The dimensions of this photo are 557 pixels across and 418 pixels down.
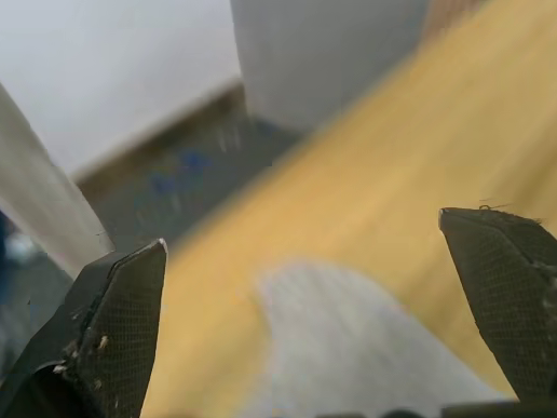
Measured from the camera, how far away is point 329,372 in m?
0.173

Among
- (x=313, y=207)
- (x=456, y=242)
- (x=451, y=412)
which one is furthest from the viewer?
(x=313, y=207)

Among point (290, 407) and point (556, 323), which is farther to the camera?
point (290, 407)

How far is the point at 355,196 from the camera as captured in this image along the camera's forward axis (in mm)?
223

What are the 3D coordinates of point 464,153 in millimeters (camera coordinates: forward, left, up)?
(235, -104, 31)

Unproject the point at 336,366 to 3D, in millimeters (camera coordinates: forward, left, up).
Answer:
(174, -24, -65)

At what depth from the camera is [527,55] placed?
0.925 feet

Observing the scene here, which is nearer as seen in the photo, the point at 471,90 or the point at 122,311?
the point at 122,311

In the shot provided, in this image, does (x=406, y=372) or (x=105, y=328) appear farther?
(x=406, y=372)

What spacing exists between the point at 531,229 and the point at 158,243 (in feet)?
0.272

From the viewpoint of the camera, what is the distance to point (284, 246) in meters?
0.212

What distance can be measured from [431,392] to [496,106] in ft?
0.579

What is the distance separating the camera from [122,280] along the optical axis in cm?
7.7

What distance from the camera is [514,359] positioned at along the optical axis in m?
0.075

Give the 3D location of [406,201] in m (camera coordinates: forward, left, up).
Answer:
(0.218, -0.066, 0.004)

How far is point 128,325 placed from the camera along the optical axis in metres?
0.077

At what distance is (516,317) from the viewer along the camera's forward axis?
74 millimetres

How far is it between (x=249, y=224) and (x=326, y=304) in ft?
0.196

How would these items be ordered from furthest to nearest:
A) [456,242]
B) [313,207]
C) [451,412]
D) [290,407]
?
[313,207], [290,407], [456,242], [451,412]

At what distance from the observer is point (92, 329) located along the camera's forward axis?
0.064 m
